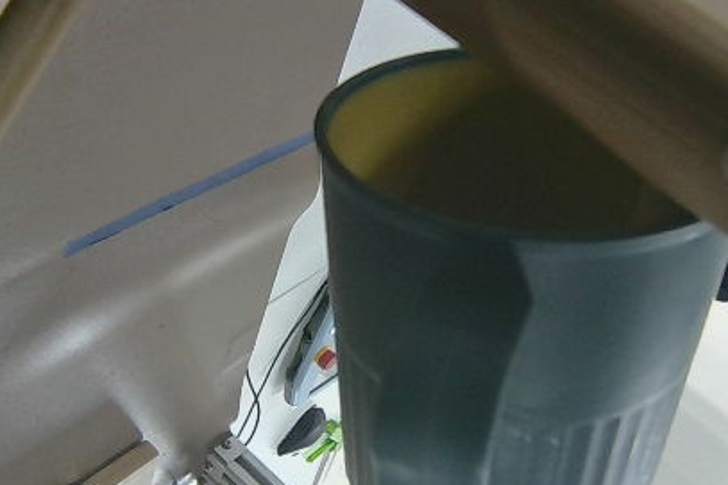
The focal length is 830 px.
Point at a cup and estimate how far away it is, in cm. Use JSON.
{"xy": [523, 290], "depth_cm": 12.9}
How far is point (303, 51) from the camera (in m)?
0.466
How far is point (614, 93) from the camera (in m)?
0.120
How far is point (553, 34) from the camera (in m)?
0.122
